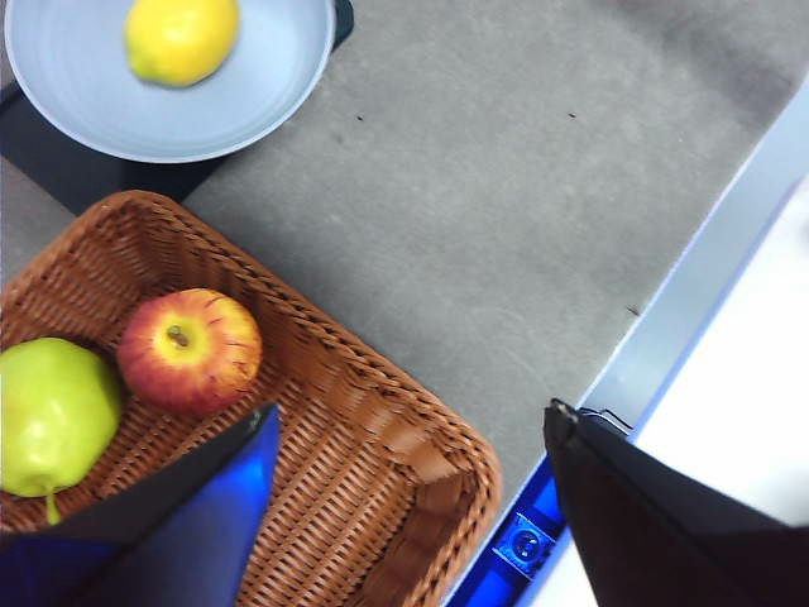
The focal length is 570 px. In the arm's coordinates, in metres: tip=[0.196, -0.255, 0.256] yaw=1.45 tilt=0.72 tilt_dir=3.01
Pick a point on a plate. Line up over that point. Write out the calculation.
Plate: at (75, 87)
Going straight down, the gripper lands at: (411, 486)
Error right in the image ≈ -0.256 m
Error up in the image ≈ 0.289 m
Image right, in the arm's axes = (cos(yaw), sin(yaw)) = (cos(1.45), sin(1.45)) = (0.121, 0.993)
Image up, in the arm's axes = (-sin(yaw), cos(yaw)) = (-0.993, 0.121)
Move = error right × image right + error up × image up = -0.256 × (0.121, 0.993) + 0.289 × (-0.993, 0.121) = (-0.318, -0.219) m
New position = tip + move = (0.196, -0.255) + (-0.318, -0.219) = (-0.122, -0.474) m
Length of the move = √((-0.318)² + (-0.219)²) = 0.386 m
Lined up to begin with (within 0.02 m)? 0.386 ≥ 0.02, so no
